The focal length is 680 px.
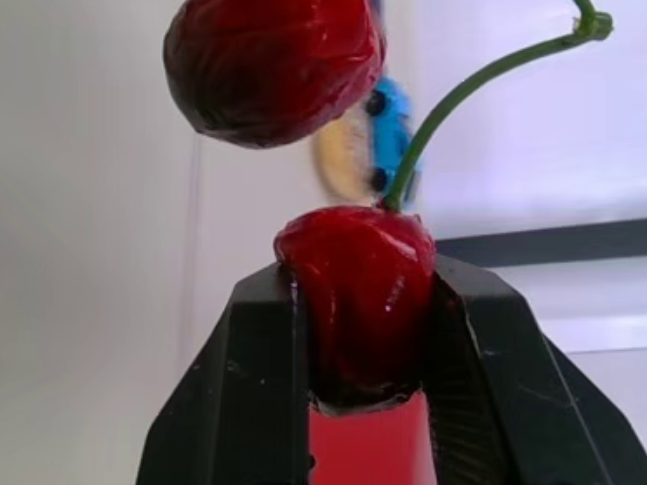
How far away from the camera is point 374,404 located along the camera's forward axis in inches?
3.43

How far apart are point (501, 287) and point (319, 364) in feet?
0.079

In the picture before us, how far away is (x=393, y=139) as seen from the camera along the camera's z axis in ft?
1.630

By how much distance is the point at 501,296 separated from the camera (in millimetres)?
80

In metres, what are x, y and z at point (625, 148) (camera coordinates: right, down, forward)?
(0.341, -0.107, 0.777)

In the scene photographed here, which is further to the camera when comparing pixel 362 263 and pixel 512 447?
pixel 362 263

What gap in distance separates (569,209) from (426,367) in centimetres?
75.6

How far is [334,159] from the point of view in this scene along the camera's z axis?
0.487 meters

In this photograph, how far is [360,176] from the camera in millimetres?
489

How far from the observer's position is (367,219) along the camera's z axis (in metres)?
0.089

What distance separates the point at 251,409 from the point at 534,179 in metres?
0.798

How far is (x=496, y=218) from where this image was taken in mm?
827

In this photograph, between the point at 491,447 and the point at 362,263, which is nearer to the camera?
the point at 491,447

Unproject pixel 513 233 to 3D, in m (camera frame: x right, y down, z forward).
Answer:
(0.220, -0.011, 0.797)

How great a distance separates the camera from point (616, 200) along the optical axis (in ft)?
2.535

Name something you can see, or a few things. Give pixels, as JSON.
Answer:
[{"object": "green forked stem", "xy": [590, 26]}]

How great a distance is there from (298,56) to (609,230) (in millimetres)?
739
